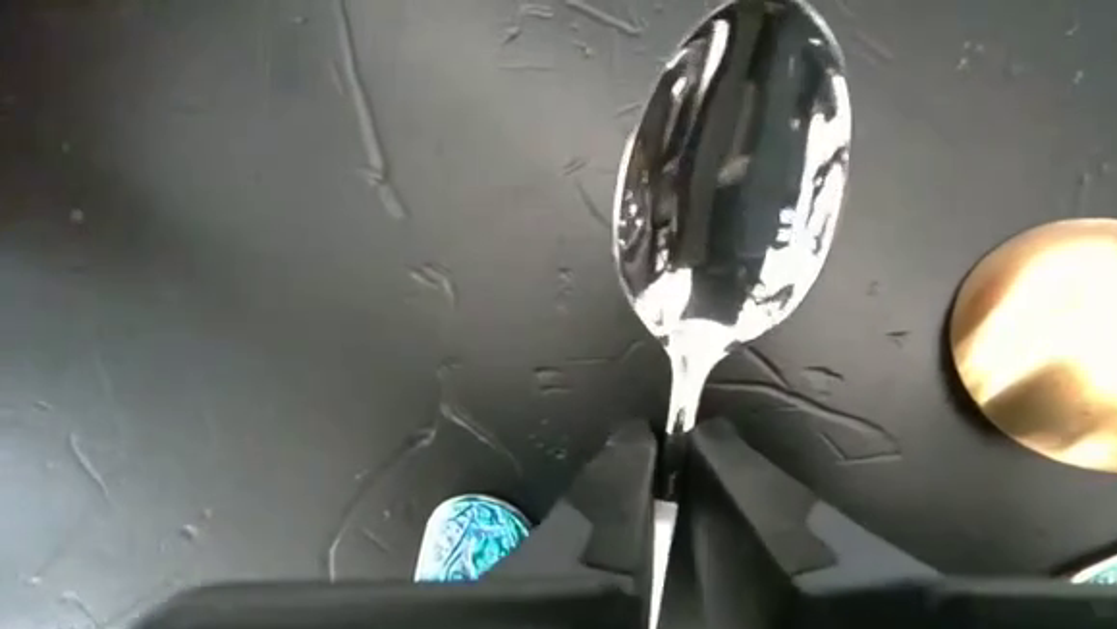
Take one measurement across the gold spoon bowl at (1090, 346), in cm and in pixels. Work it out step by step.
Real size: about 4.0 cm
Edge pixels: (1090, 218), (1090, 469)
Size in pixels = 469 - 218 = 251 px
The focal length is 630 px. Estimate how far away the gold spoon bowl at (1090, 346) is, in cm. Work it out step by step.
Depth = focal length * real size / size in pixels = 630 * 4.0 / 251 = 10.0 cm
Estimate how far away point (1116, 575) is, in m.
0.100
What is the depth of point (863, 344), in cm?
10.5
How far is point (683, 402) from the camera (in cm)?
10.0
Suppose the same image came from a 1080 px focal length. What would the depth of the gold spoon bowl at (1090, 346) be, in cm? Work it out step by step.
Depth = focal length * real size / size in pixels = 1080 * 4.0 / 251 = 17.2 cm
